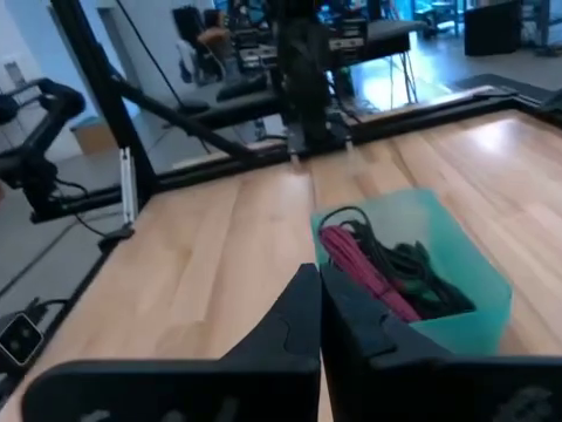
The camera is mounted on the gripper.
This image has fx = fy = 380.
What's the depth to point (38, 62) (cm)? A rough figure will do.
464cm.
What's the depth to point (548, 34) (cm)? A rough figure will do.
415cm.
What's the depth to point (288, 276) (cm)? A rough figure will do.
44cm.
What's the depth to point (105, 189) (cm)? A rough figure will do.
83cm.
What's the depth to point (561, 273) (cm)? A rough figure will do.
33cm.
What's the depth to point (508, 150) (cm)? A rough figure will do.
56cm.
